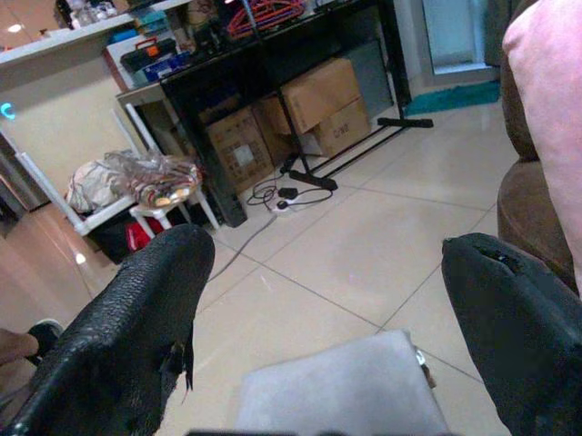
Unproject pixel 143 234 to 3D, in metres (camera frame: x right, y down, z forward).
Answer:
(-0.692, 0.081, 1.665)

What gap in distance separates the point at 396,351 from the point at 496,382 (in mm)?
713

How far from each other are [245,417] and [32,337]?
26.90 inches

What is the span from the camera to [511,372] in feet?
0.237

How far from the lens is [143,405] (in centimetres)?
6.5

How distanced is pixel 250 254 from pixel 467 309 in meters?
1.359

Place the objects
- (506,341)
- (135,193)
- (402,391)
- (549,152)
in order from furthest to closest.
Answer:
(135,193)
(402,391)
(549,152)
(506,341)

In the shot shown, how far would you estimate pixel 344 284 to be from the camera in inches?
43.62

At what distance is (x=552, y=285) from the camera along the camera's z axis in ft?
0.219

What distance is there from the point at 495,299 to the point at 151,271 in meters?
0.069

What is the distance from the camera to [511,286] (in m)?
0.071

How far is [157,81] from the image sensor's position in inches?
54.04

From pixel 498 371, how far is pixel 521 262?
2.3 cm

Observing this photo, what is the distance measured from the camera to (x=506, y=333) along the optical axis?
74 mm

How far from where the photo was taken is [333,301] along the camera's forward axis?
42.06 inches

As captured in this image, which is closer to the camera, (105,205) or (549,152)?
(549,152)

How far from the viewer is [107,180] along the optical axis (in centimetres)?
167.8

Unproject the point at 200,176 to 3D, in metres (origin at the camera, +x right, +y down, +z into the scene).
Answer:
(-0.398, -0.166, 1.532)

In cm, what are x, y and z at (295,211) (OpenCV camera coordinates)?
(-0.8, -2.4, 159.2)

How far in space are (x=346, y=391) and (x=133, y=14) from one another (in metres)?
1.823

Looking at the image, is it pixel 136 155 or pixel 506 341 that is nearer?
pixel 506 341

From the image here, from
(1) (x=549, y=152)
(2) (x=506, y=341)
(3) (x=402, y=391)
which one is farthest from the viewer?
(3) (x=402, y=391)

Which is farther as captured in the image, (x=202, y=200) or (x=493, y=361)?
(x=202, y=200)
